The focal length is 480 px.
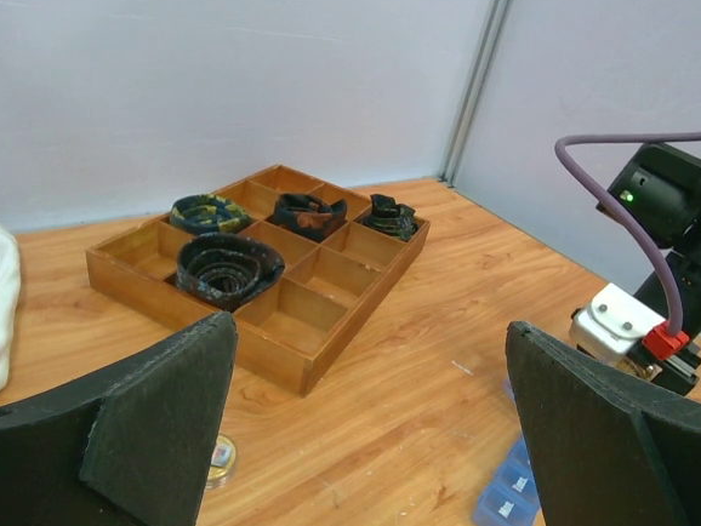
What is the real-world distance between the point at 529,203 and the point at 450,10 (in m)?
0.381

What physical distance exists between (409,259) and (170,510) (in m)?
0.549

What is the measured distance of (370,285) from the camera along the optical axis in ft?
1.694

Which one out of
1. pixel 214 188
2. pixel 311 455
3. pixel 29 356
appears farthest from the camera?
pixel 214 188

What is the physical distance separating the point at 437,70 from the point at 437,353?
1.917 feet

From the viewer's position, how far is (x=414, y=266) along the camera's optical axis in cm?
66.0

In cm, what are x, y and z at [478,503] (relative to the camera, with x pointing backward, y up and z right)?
(-34.6, -18.0, 9.6)

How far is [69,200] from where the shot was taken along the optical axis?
1.978 feet

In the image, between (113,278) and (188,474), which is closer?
(188,474)

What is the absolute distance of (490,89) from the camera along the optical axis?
3.049ft

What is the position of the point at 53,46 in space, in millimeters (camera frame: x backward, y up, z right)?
(-513, 230, -315)

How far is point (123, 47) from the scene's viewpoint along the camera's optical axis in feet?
1.809

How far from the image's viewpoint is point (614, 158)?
77.4 cm

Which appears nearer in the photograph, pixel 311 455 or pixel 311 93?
pixel 311 455

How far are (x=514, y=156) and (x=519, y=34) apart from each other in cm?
22.2

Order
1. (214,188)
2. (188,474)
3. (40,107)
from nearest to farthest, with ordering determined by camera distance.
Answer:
(188,474) → (40,107) → (214,188)

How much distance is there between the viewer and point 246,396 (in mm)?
418

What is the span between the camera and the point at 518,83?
881 mm

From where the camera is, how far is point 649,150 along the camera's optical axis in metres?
0.362

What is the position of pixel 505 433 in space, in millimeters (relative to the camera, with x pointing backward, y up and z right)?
(-433, -159, 144)

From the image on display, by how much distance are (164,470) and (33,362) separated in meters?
0.385

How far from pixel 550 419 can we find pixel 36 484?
3.97 inches

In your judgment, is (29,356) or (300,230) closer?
(29,356)
